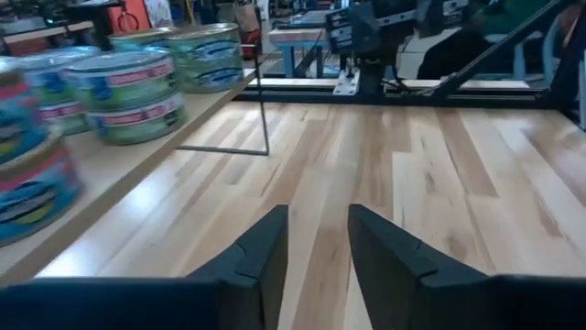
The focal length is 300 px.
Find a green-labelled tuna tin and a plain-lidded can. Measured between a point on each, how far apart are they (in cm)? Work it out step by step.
Green-labelled tuna tin: pixel (133, 125), depth ≈ 24.3 cm
Plain-lidded can: pixel (204, 47), depth ≈ 33.3 cm
Difference in the image plane ≈ 10.6 cm
Depth difference = 33.3 - 24.3 = 9.0 cm
Distance = √(difference in the image plane² + depth difference²) = √(10.6² + 9.0²) = 13.9 cm
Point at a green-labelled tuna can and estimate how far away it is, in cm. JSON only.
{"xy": [133, 40], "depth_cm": 34.9}
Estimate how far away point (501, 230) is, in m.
0.33
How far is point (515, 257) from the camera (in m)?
0.30
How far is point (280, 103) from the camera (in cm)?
71.8
